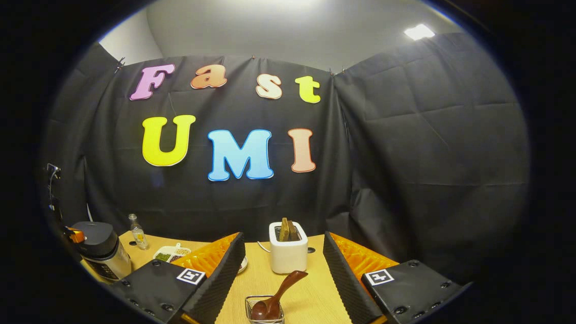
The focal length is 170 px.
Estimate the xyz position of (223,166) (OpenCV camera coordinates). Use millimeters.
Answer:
(-348, 24, 834)

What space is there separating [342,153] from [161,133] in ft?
3.684

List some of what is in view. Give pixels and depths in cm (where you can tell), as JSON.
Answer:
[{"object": "dark wooden spoon", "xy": [275, 299]}, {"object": "cooker", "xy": [102, 247]}, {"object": "white toaster", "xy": [288, 251], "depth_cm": 43.1}]

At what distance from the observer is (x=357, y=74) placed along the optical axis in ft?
3.447

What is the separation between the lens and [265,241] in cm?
87.0

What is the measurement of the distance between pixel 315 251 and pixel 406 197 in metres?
0.513

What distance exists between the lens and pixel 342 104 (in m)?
1.141

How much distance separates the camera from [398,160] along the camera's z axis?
2.271 ft

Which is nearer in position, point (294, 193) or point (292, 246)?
point (292, 246)

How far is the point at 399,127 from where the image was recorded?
71.3cm

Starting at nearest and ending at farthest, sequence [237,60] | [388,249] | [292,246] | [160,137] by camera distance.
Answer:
1. [292,246]
2. [388,249]
3. [160,137]
4. [237,60]

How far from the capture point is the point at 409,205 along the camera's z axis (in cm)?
58.9

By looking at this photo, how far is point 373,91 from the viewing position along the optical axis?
2.938 feet

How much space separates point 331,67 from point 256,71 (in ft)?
2.957

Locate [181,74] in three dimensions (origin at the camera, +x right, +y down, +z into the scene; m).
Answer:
(-0.725, -0.692, 0.788)

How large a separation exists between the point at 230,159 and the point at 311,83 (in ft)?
2.900

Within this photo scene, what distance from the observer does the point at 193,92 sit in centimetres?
80.8
